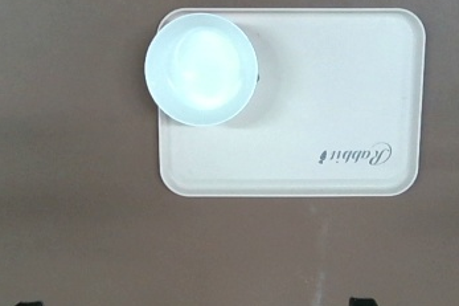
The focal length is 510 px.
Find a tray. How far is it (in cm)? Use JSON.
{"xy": [328, 126], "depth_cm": 60.4}
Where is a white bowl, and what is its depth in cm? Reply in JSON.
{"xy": [199, 57], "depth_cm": 57.1}
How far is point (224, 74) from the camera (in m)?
0.57
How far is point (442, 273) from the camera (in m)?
0.63
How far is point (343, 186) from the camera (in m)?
0.61
